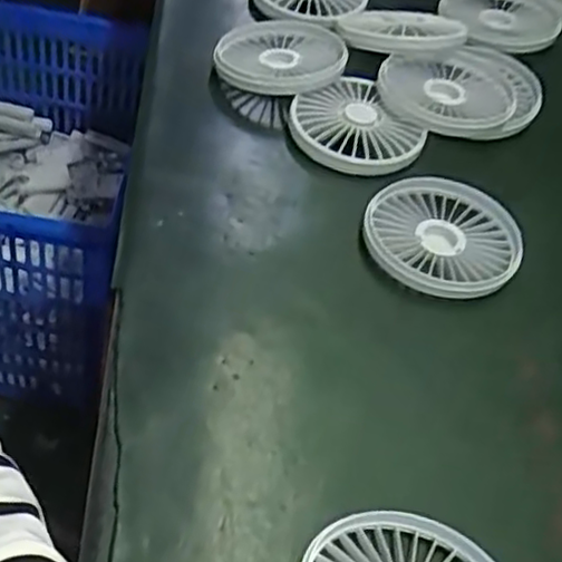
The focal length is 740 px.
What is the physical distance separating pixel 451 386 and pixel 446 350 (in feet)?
0.085

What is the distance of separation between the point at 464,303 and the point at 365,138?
12.9 cm

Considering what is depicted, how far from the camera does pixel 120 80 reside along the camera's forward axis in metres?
1.151

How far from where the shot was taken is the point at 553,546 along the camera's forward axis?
35.2 centimetres

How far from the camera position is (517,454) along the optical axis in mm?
385

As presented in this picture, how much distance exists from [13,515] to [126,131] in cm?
101.4

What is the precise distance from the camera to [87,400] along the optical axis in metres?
1.078

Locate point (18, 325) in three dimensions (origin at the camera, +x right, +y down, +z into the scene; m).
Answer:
(-0.369, 0.058, 1.006)

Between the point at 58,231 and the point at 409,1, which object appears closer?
the point at 409,1

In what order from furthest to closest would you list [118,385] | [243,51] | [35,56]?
[35,56]
[243,51]
[118,385]

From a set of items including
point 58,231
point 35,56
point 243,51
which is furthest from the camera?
point 35,56

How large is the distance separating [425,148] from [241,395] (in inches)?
9.13

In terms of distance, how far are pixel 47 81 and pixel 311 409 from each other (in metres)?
0.931

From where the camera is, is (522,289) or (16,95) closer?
(522,289)

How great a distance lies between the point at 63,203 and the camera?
1.174m

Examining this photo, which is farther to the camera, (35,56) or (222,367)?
(35,56)

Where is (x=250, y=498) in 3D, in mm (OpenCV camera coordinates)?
(-13, 99, 331)

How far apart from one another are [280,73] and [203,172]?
0.108 m

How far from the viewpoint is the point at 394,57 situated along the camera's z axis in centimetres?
56.3

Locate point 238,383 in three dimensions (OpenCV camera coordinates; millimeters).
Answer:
(-22, 52, 379)

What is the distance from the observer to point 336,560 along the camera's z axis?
1.025 feet

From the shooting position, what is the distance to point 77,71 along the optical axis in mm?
1162

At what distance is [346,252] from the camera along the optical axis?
46.3 cm
